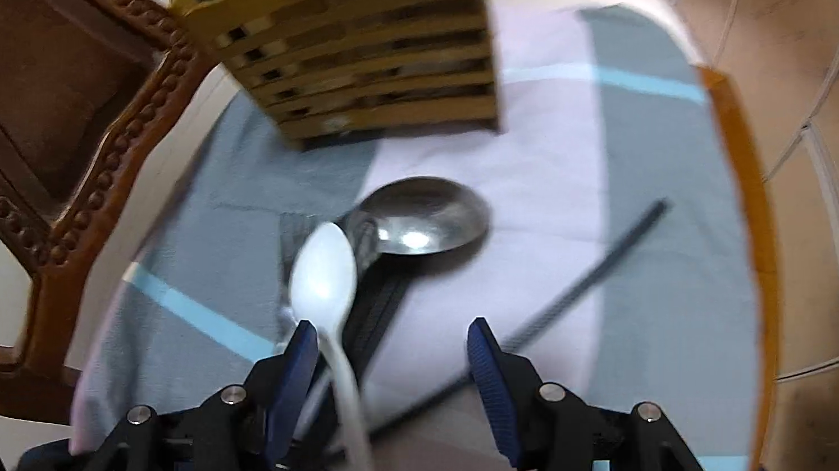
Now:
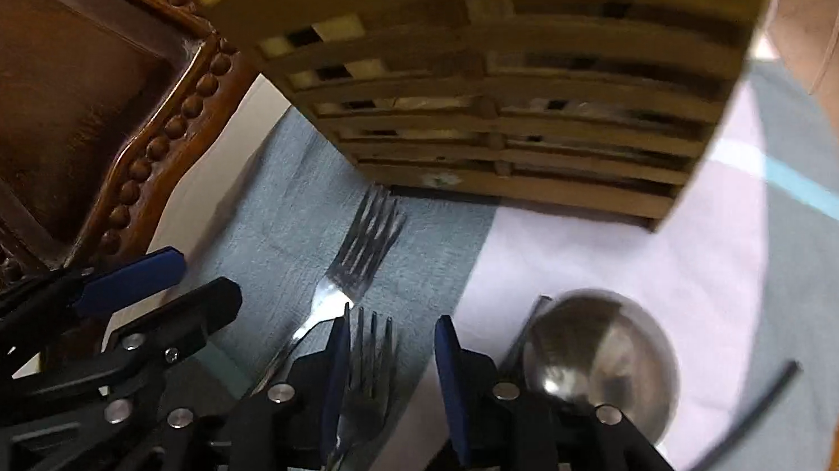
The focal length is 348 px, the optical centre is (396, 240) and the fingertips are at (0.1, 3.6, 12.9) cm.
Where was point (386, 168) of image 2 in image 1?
[298, 123]
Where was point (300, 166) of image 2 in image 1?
[238, 142]
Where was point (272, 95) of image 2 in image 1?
[215, 97]
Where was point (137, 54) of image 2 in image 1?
[119, 59]
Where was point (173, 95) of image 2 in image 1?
[147, 89]
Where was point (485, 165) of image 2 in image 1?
[360, 102]
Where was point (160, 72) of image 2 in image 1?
[136, 73]
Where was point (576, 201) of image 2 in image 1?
[430, 116]
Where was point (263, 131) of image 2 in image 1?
[209, 122]
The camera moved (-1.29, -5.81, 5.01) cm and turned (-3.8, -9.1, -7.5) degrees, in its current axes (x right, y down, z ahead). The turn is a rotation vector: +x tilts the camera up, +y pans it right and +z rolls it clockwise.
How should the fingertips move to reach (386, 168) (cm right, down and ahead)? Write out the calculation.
In image 1: (298, 123)
Lens distortion: too large to triangulate
Depth ≈ 14.3 cm
Right of the camera = (x - centre x) × depth / focal length = (386 - 396) × 14.3 / 348 = -0.4 cm
Down from the camera = (y - centre y) × depth / focal length = (168 - 240) × 14.3 / 348 = -3.0 cm
From the fingertips = (right, down, depth) - fingertips = (-0.4, -3.0, 14.3) - (0.1, 3.6, 12.9) = (-0.5, -6.6, 1.4) cm
Between the fingers? no
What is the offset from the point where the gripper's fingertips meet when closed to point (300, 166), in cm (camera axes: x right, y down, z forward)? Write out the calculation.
In image 1: (238, 142)
Lens distortion: too large to triangulate
Depth ≈ 19.4 cm
Right of the camera ≈ -5.6 cm
Down from the camera ≈ -4.3 cm
From the fingertips = (right, down, depth) - fingertips = (-5.6, -4.3, 19.4) - (0.1, 3.6, 12.9) = (-5.7, -7.9, 6.5) cm
Between the fingers? no
